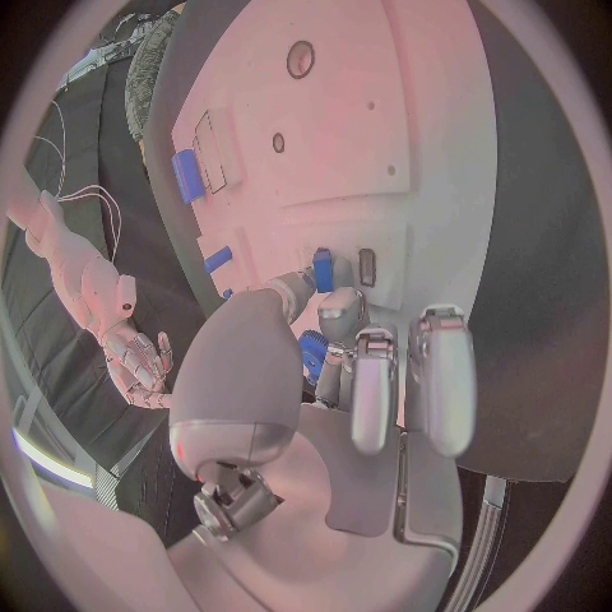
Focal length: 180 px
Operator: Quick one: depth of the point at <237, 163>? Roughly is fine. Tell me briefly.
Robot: About 15 cm.
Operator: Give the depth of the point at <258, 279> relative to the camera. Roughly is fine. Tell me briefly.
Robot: The depth is 23 cm.
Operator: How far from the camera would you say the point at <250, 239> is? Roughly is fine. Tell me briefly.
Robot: 20 cm from the camera.
